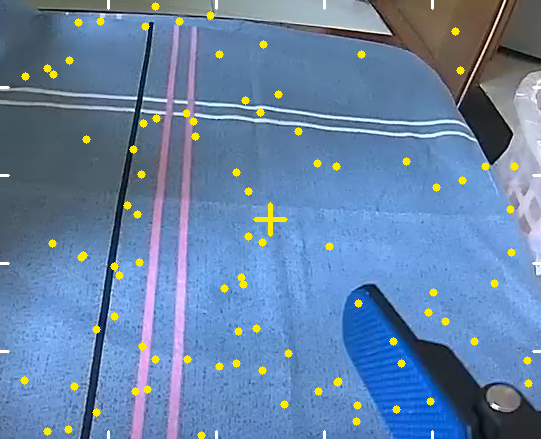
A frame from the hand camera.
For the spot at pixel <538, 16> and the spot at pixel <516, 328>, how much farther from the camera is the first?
1310 millimetres.
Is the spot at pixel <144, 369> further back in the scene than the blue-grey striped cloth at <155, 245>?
Nope.
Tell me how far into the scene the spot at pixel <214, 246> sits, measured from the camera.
264 millimetres.
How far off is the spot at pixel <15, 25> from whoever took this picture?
347 millimetres.
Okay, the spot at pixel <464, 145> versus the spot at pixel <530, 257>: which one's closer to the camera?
The spot at pixel <530, 257>.
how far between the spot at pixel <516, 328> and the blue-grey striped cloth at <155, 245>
212 millimetres.
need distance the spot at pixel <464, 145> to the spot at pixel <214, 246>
219 millimetres.
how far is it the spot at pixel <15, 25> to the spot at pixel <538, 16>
1812 millimetres.
